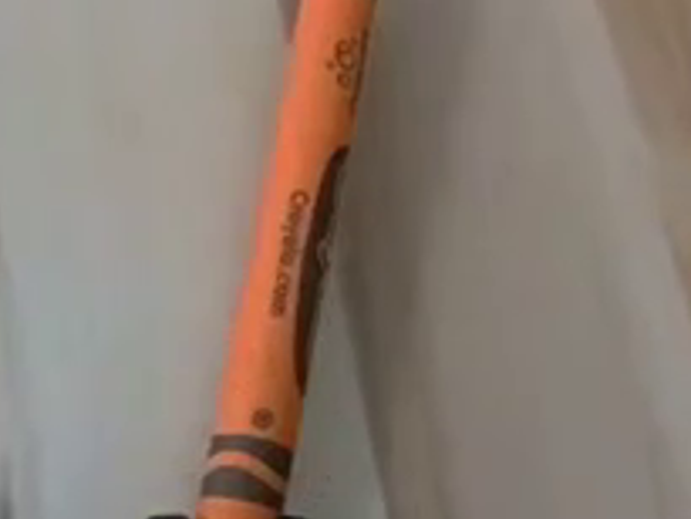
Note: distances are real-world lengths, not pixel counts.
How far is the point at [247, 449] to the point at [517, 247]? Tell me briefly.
Looks like 40 mm.

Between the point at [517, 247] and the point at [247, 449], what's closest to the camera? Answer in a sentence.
The closer one is the point at [247, 449].

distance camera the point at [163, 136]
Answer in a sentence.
That's 112 mm.

